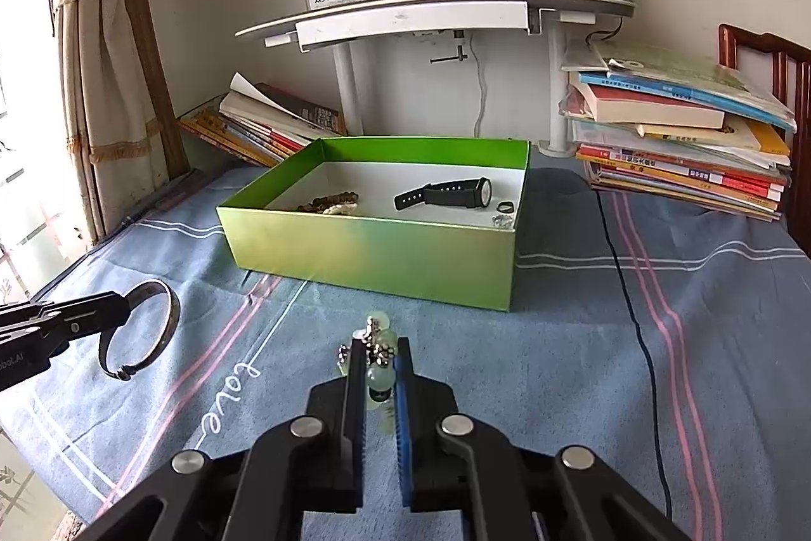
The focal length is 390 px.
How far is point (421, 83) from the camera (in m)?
0.642
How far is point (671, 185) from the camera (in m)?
0.375
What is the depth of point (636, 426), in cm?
18.2
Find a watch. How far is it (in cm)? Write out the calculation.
Position in the image: (451, 193)
Endpoints: (394, 203), (491, 191)
Apparent size = √((491 − 394)² + (203 − 191)²) = 98 px
True size ≈ 11.2 cm
Depth = focal length × true size ÷ apparent size = 390 × 11.2 ÷ 98 = 44.6 cm
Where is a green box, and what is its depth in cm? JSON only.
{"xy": [375, 252], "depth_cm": 30.6}
